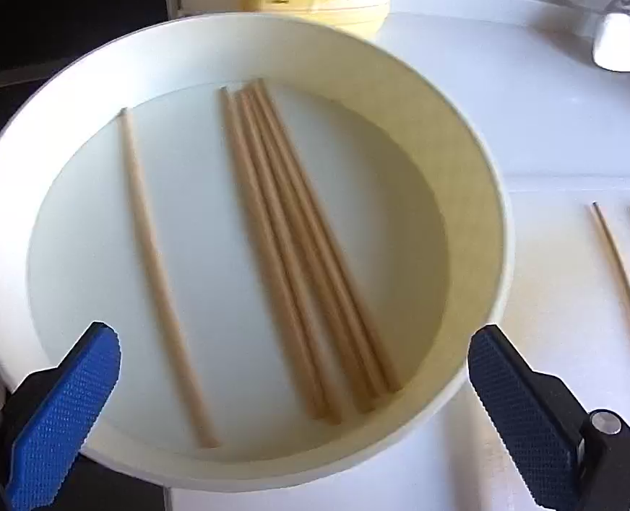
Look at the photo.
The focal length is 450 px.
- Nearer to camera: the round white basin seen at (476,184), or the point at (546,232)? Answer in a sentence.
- Between the point at (546,232) and the round white basin seen at (476,184), the nearer to the camera turns out to be the round white basin seen at (476,184).
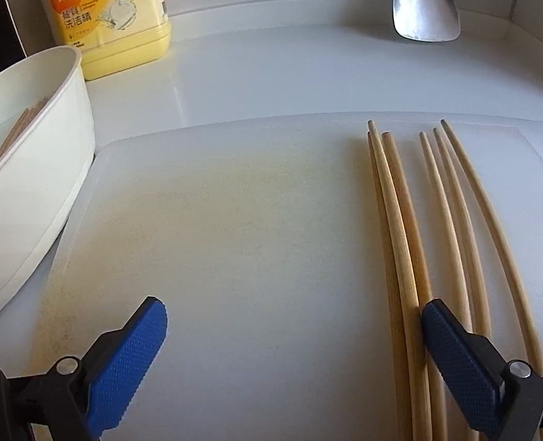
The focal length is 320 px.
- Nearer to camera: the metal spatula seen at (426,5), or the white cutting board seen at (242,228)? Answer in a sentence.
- Between the white cutting board seen at (242,228) and the metal spatula seen at (426,5), the nearer to the camera turns out to be the white cutting board.
